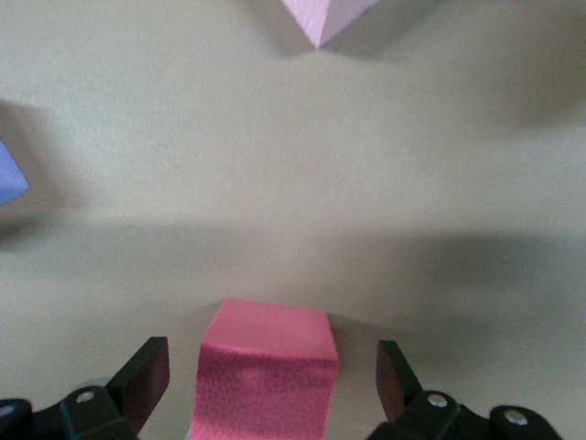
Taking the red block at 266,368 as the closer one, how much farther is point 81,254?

approximately 5.3 cm

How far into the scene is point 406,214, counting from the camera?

approximately 20.3 cm

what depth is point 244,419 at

approximately 15.2 cm

